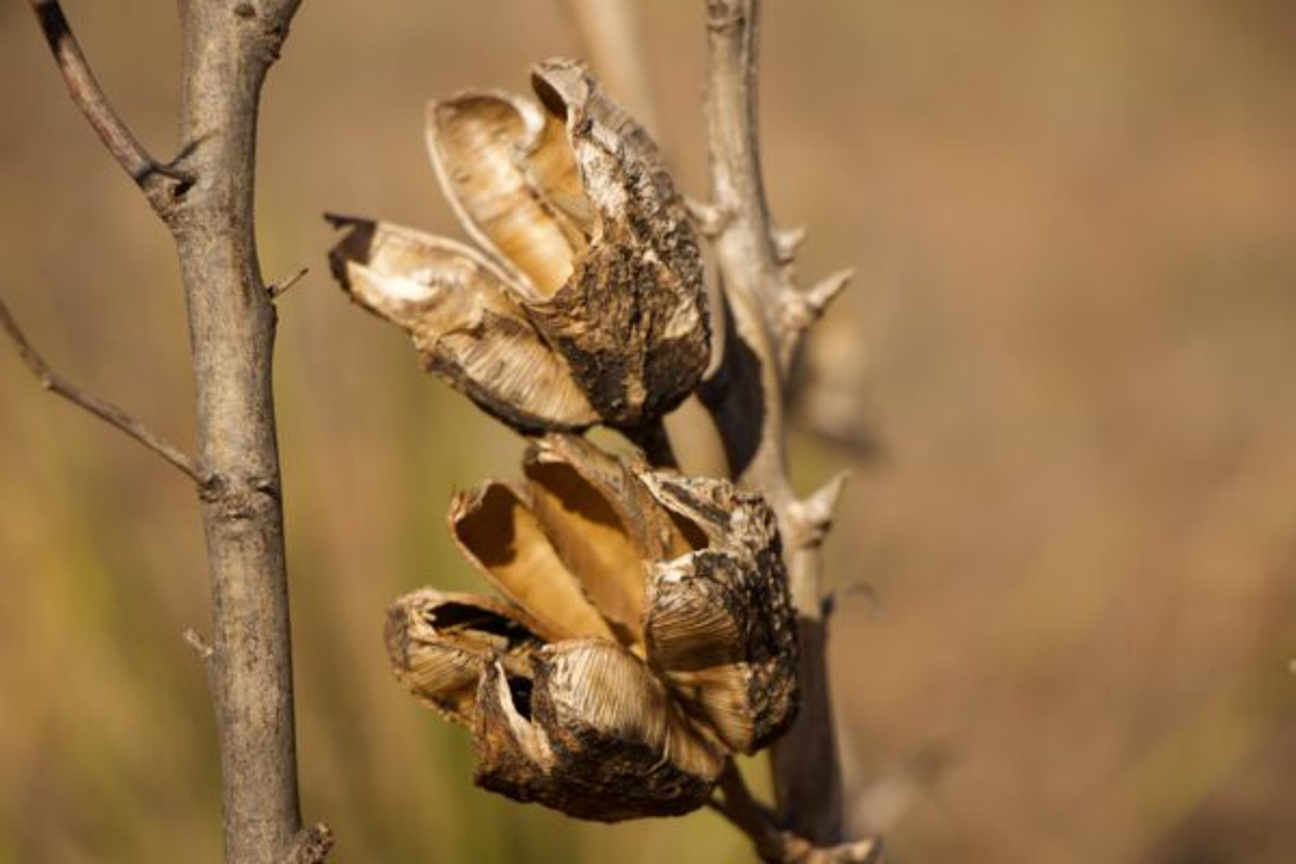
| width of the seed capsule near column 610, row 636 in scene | 4.6 centimetres. |
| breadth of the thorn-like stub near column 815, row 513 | 0.5 centimetres. |
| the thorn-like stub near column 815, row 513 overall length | 1.2 centimetres. |
